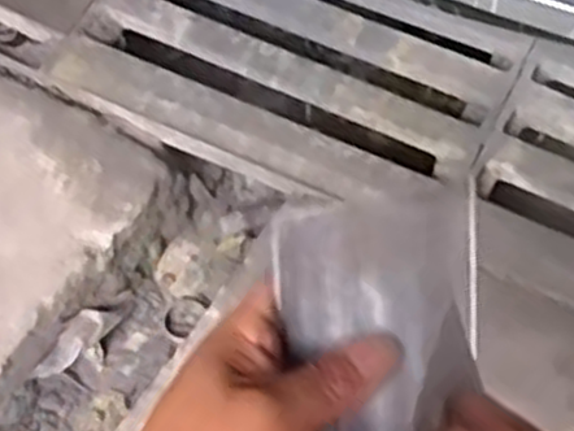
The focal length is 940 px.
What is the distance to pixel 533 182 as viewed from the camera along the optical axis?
1689 millimetres

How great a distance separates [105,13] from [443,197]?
2.469 ft

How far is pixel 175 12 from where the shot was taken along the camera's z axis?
1.823 metres

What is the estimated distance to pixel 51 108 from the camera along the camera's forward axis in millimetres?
1761

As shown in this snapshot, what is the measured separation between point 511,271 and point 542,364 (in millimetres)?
159

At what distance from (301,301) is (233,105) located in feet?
4.506

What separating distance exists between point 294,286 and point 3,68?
5.227ft

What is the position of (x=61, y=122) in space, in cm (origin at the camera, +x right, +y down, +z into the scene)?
(-42.0, -17.3, 174.2)

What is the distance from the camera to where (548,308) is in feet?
5.028

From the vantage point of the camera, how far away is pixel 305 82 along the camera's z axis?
69.50 inches

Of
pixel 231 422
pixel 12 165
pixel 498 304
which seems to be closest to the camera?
pixel 231 422

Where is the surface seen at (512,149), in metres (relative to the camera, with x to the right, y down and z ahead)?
(0.401, -0.116, 1.699)

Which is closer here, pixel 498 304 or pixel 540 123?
pixel 498 304

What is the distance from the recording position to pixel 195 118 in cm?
173.1

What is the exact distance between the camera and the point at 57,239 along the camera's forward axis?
62.72 inches

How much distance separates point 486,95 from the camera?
1.715 metres

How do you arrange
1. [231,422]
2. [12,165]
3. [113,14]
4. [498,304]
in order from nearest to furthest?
[231,422], [498,304], [12,165], [113,14]

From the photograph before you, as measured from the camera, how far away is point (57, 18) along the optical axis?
6.118 feet

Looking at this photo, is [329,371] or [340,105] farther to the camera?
[340,105]

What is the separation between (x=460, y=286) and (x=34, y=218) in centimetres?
136.1

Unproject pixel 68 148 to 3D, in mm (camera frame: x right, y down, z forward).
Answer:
(-400, -122, 1709)

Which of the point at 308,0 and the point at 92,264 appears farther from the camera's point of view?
the point at 308,0

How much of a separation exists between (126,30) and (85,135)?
256mm
